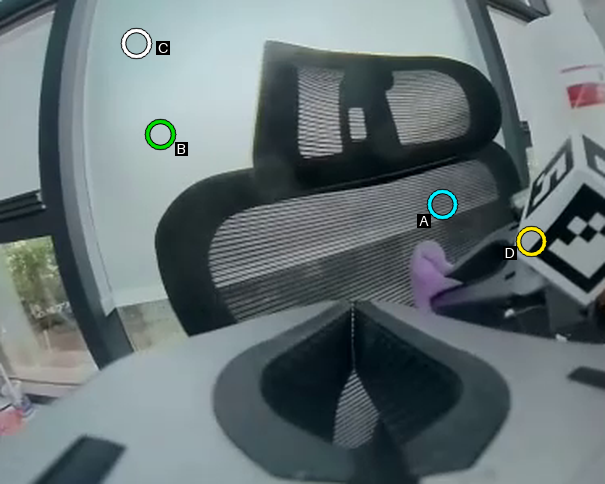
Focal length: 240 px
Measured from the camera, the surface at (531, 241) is 110 mm away.
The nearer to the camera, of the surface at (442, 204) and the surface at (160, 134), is the surface at (442, 204).
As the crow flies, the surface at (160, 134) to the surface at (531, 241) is 861 mm.
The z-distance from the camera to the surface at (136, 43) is 565 mm.
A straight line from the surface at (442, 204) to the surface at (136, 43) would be 983 mm long.
